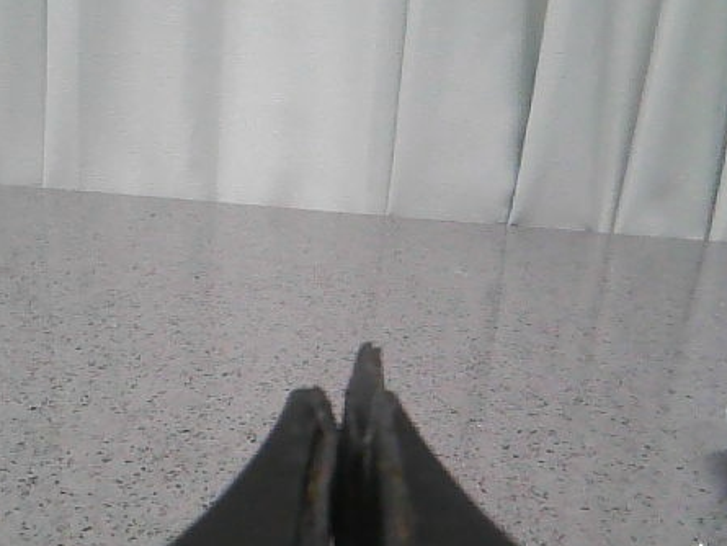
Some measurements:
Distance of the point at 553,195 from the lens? 75.7 centimetres or so.
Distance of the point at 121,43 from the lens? 69.1 centimetres or so.
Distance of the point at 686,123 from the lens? 75.0 centimetres or so.
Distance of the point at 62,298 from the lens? 47.8 centimetres or so.
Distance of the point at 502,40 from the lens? 70.5 centimetres or so.
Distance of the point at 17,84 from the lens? 69.8 centimetres or so.
